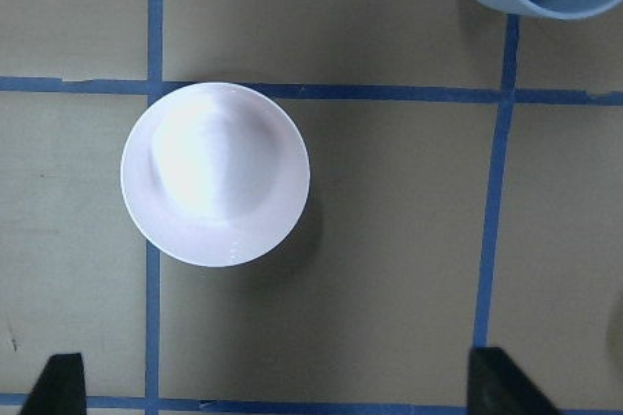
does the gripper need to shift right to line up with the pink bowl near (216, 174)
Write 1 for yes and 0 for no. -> 0
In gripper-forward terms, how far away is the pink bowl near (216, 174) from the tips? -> 27.7 cm.
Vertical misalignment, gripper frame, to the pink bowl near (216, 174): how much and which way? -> Up by 0.3 cm.
